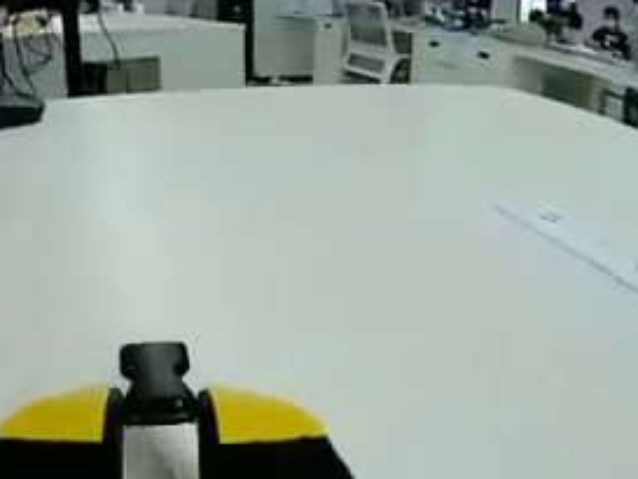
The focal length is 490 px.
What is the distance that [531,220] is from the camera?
321mm

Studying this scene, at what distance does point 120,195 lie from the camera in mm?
296

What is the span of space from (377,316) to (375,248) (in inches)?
2.40

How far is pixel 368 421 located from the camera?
157 mm

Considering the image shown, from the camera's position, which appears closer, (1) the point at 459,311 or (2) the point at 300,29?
(1) the point at 459,311

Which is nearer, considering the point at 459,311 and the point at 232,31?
the point at 459,311

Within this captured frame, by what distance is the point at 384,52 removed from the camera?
10.163ft

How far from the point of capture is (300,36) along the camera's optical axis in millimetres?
4292

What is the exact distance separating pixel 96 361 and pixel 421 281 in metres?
0.153

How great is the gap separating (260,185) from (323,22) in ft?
12.317

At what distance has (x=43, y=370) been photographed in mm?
151

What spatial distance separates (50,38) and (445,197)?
1.811 m

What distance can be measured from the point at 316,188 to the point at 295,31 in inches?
172.71

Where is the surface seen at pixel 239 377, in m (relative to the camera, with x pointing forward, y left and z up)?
(0.168, 0.026, -0.049)

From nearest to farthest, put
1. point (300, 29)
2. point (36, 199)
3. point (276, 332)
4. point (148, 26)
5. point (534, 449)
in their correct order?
point (534, 449) → point (276, 332) → point (36, 199) → point (148, 26) → point (300, 29)

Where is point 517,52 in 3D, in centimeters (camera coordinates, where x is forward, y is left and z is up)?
(246.3, -117.2, 95.8)

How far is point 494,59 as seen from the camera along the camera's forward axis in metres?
2.565

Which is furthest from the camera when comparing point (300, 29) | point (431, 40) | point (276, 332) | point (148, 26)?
point (300, 29)

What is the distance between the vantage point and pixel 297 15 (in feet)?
13.121

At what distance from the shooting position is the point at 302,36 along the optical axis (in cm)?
425.2

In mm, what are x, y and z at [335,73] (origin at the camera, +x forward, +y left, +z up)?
(3722, -169, 1274)

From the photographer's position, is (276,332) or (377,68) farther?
(377,68)

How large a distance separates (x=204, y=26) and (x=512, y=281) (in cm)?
199.7
